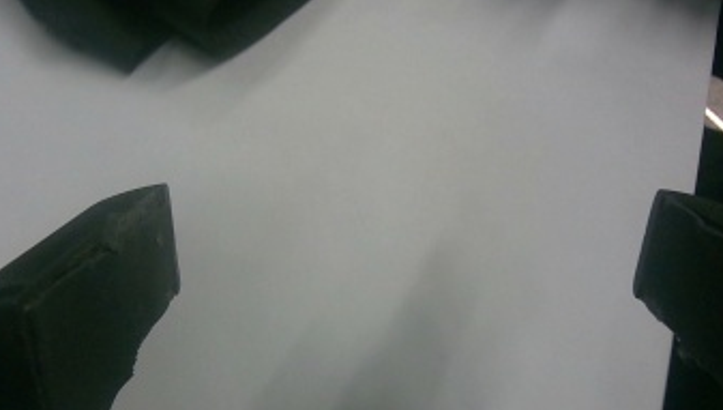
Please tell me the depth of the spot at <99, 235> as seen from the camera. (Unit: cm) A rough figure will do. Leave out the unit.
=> 7
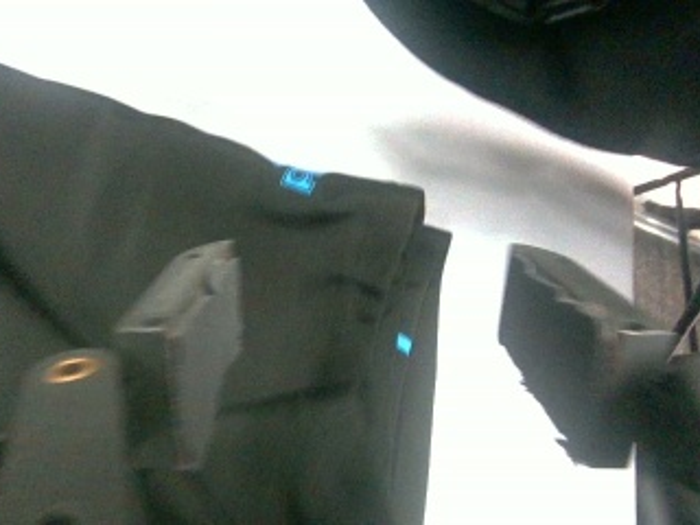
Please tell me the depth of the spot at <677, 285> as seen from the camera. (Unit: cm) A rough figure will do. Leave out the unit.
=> 106
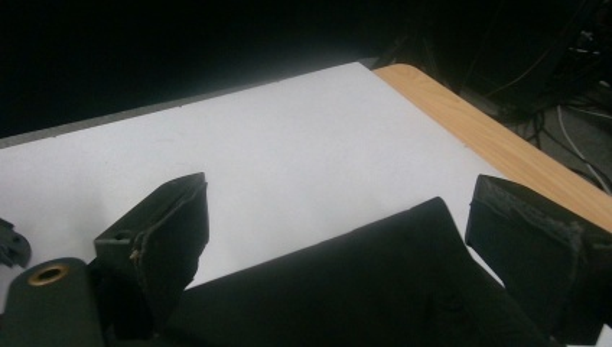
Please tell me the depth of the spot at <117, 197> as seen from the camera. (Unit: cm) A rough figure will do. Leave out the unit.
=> 27
